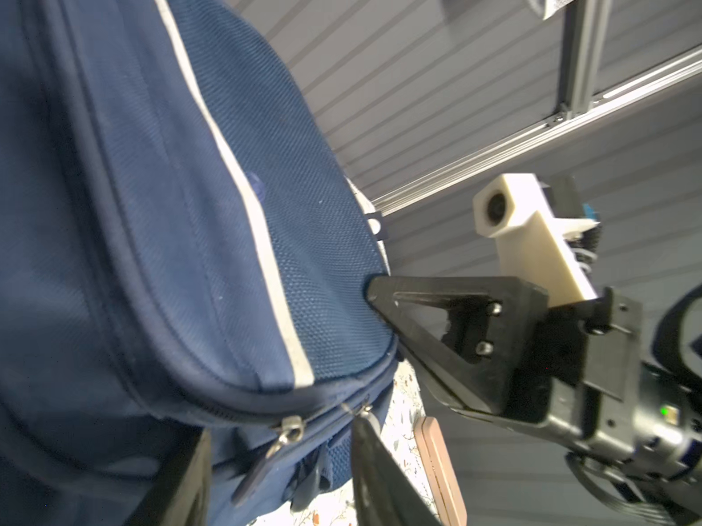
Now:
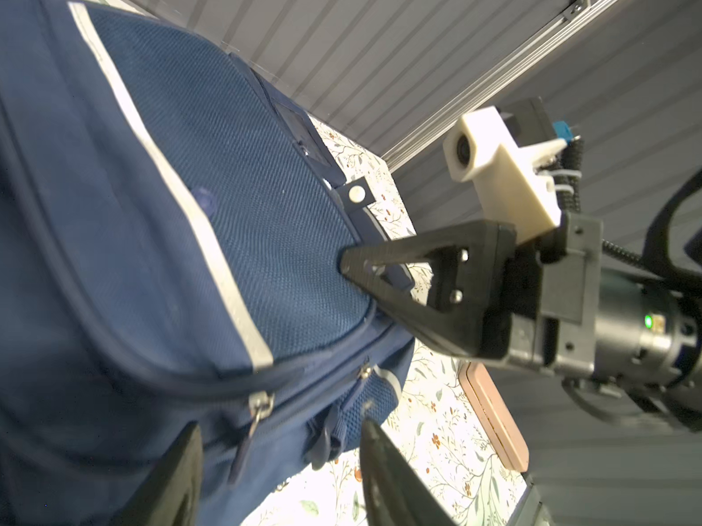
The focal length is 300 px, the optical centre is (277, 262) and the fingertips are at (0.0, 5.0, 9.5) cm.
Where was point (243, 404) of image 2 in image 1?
[273, 426]
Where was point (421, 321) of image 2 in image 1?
[445, 367]
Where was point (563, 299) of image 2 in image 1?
[607, 373]
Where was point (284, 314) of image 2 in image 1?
[321, 331]
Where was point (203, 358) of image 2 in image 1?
[246, 364]
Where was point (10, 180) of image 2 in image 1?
[68, 102]
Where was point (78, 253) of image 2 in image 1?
[133, 203]
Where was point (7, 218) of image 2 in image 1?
[38, 156]
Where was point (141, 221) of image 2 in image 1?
[193, 189]
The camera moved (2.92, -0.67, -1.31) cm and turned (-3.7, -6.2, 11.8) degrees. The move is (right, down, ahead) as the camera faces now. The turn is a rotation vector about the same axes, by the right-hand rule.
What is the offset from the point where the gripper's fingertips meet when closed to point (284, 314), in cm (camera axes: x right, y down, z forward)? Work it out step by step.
Match in image 1: (321, 331)
Lens distortion: small
With the camera's turn undone = (321, 331) rotated by (3.7, 6.2, -11.8) degrees = (365, 299)
Parallax in x = 365 − 284 = 81 px
Pixels from centre = 365 − 277 = 88 px
Depth = (focal length × move right − pixels from centre × move ahead) / parallax = (300 × 2.92 − 88 × (-1.31)) / 81 = (876 − (-115.28)) / 81 = 991.28 / 81 = 12.2 cm
Right of the camera = (x − centre x) × depth / focal length = (284 − 277) × 12.2 / 300 = 0.3 cm
Down from the camera = (y − centre y) × depth / focal length = (314 − 262) × 12.2 / 300 = 2.1 cm
From the fingertips = (right, down, depth) − fingertips = (0.3, 2.1, 12.2) − (0.0, 5.0, 9.5) = (0.3, -2.9, 2.7) cm
Between the fingers? no
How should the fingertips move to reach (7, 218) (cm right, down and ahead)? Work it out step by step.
Match in image 1: (38, 156)
Lens distortion: small
With the camera's turn undone = (38, 156) rotated by (3.7, 6.2, -11.8) degrees = (66, 189)
Parallax in x = 66 − 7 = 59 px
Pixels from centre = 66 − 277 = -211 px
Depth = (focal length × move right − pixels from centre × move ahead) / parallax = (300 × 2.92 − (-211) × (-1.31)) / 59 = (876 − 276.41) / 59 = 599.59 / 59 = 10.2 cm
Right of the camera = (x − centre x) × depth / focal length = (7 − 277) × 10.2 / 300 = -9.2 cm
Down from the camera = (y − centre y) × depth / focal length = (218 − 262) × 10.2 / 300 = -1.5 cm
From the fingertips = (right, down, depth) − fingertips = (-9.2, -1.5, 10.2) − (0.0, 5.0, 9.5) = (-9.2, -6.5, 0.7) cm
Between the fingers? no
